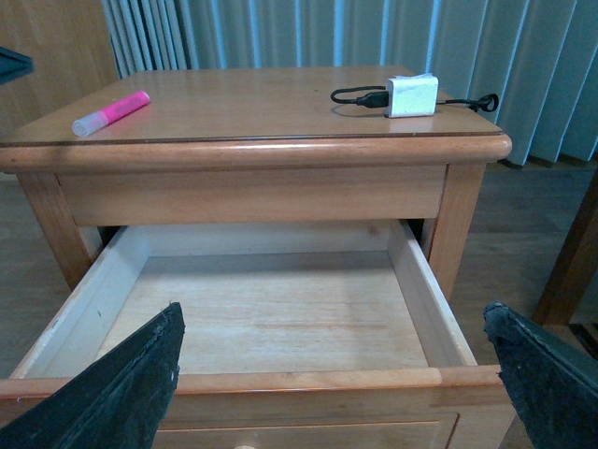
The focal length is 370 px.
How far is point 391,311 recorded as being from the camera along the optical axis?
1.383 feet

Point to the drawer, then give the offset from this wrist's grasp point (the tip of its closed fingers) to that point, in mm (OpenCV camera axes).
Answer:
[242,383], offset (-44, 73, 130)

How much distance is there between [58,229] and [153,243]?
0.428 ft

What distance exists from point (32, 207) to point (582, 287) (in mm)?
908

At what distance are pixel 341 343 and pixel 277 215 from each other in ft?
0.484

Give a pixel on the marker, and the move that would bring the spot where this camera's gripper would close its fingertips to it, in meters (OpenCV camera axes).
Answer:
[109,112], offset (-0.200, -0.140, 0.273)

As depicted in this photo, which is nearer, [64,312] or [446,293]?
[64,312]

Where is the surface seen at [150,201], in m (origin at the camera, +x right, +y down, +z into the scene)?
(-0.147, -0.027, 0.367)

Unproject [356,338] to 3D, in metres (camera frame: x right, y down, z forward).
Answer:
(0.059, 0.114, 0.390)

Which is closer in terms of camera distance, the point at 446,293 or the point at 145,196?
the point at 145,196

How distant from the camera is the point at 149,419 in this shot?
8.3 centimetres

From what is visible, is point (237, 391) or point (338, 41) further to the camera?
point (338, 41)

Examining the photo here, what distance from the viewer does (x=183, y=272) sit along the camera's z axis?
483mm

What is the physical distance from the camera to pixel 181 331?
10.1 cm

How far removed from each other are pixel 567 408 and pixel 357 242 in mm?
437

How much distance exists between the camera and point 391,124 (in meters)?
0.360

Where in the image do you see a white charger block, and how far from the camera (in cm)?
(411, 94), 37.2 cm

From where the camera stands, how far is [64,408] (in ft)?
0.213

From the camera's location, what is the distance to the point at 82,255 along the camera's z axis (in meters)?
0.401

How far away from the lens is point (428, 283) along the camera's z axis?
14.22 inches
